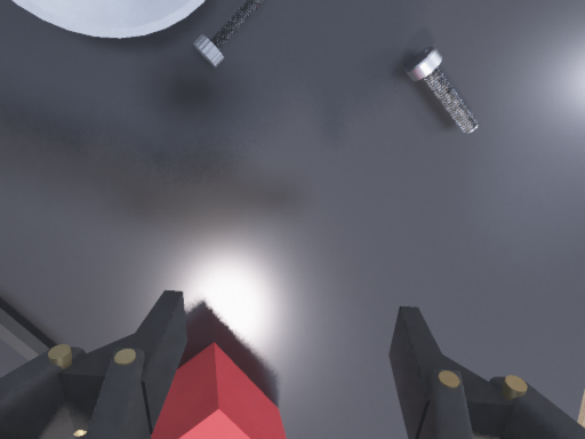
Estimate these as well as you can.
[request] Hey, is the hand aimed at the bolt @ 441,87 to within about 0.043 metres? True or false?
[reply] false
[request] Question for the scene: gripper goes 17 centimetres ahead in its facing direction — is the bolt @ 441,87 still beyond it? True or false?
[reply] false
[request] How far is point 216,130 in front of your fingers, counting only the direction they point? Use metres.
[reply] 0.078 metres along the approach axis.
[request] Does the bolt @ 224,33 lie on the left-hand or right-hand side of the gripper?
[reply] Left, no doubt.
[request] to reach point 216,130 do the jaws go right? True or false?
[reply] false
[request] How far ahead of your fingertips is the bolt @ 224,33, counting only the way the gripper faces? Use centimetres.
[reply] It's 7.8 centimetres.
